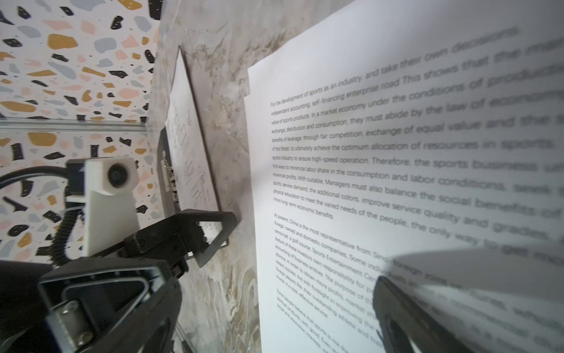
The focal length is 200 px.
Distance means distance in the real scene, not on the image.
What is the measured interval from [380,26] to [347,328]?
0.154m

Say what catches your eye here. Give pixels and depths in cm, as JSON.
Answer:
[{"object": "metal clip", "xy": [169, 180], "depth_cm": 44.9}]

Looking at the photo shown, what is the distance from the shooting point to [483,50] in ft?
0.215

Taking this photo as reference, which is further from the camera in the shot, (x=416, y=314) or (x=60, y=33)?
(x=60, y=33)

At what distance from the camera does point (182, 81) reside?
0.331 metres

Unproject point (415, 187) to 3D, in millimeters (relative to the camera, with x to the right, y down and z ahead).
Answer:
(59, 5, 85)

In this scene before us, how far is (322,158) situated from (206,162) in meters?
0.203

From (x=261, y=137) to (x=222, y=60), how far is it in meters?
0.108

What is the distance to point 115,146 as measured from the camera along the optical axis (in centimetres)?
78.8

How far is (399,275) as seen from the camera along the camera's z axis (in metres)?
0.093

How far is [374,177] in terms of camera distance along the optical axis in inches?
3.87

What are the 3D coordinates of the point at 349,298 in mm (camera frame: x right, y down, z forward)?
(42, 69, 117)

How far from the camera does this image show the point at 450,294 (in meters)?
0.079

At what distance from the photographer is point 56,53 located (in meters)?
0.481

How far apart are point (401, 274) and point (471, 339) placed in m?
0.028

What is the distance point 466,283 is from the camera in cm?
7.5

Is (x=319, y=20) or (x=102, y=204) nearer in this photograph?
(x=319, y=20)

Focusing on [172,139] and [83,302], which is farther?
[172,139]
